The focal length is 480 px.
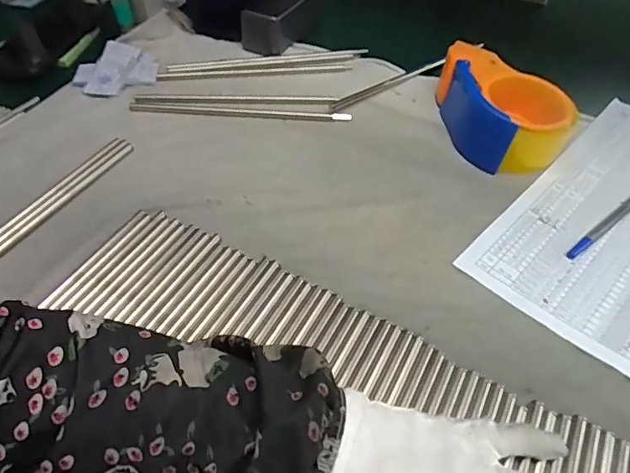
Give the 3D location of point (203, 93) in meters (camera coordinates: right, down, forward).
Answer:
(-0.125, -0.161, 0.525)

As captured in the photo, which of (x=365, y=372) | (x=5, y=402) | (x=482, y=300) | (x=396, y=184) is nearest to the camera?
(x=5, y=402)

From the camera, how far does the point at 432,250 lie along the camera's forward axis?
0.385 m

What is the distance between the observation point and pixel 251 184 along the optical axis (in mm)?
428

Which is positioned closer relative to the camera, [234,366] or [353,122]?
[234,366]

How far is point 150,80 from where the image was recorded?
0.539m

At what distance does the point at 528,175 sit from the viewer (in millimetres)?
454

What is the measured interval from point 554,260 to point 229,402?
284 mm

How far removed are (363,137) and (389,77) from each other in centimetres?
10.4

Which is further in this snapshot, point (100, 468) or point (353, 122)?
point (353, 122)

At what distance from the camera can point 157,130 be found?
0.482 metres

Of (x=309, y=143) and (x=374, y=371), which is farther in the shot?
(x=309, y=143)

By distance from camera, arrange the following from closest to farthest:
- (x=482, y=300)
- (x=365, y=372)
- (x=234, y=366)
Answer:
(x=234, y=366) < (x=365, y=372) < (x=482, y=300)

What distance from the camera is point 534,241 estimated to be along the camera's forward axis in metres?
0.400

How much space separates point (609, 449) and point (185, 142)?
1.355 feet

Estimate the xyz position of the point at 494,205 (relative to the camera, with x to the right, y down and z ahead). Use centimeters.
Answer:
(15.4, -2.6, 42.4)

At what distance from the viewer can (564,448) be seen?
0.286 meters

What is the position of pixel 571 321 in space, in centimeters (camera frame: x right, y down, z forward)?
(18.1, 6.0, 35.4)

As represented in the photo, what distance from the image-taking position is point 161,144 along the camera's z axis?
1.540ft

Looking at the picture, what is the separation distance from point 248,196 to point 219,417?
0.227 metres

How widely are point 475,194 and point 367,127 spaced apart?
0.427ft

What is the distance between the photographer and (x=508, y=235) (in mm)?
403

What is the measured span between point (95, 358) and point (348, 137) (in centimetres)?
32.9
